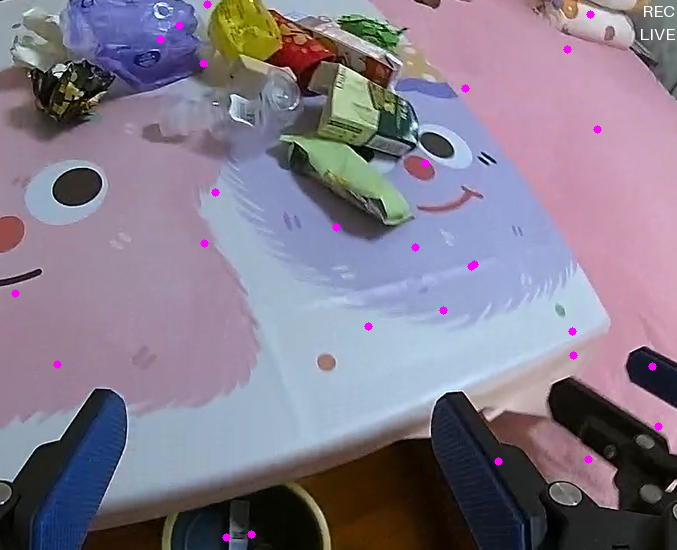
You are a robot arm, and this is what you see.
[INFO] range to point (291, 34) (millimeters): 460
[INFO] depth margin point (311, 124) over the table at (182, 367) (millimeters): 171
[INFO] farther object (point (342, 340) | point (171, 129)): point (171, 129)
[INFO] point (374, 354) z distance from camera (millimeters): 335
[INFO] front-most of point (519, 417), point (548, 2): point (519, 417)
